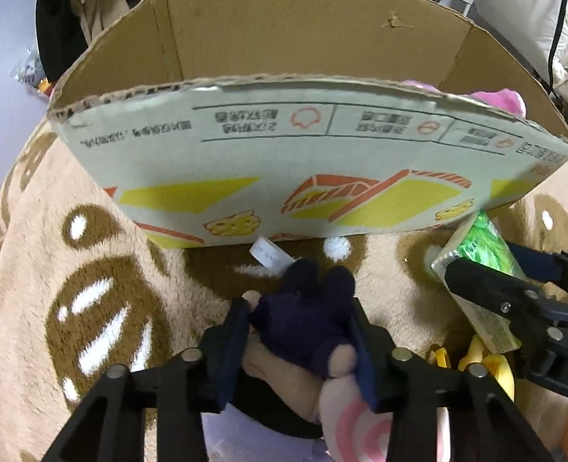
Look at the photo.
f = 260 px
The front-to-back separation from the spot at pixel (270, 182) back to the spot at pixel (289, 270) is 0.028 metres.
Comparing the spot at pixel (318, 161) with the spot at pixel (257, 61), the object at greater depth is the spot at pixel (257, 61).
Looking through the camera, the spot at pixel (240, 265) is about 0.151 metres away.
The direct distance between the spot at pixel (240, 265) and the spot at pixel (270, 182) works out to 0.072 metres.
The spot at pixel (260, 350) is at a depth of 0.100 metres.
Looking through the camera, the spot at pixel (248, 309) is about 0.108 metres away.
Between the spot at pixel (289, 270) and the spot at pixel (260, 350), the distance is 0.040 metres.
